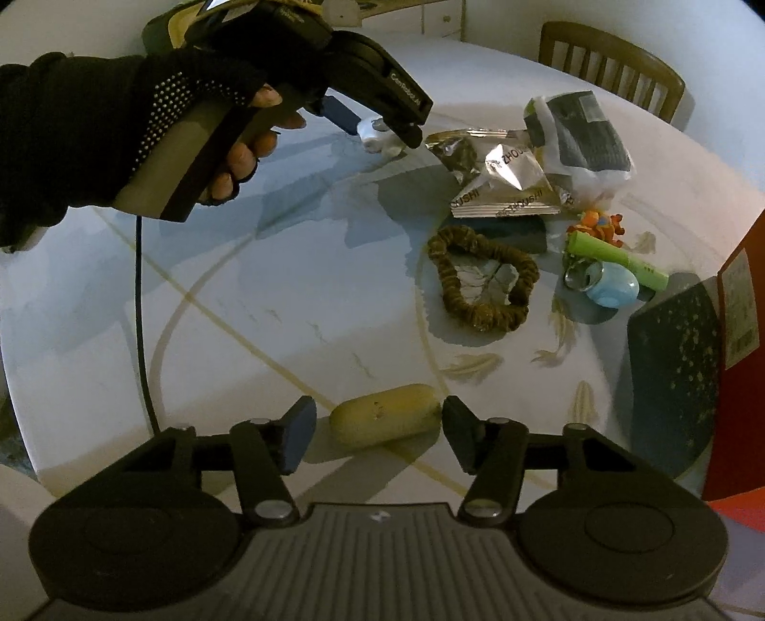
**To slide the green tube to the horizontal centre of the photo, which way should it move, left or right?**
Left.

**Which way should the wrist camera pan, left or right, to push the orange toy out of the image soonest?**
Left.

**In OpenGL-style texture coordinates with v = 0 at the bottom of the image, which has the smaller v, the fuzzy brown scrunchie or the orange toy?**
The fuzzy brown scrunchie.

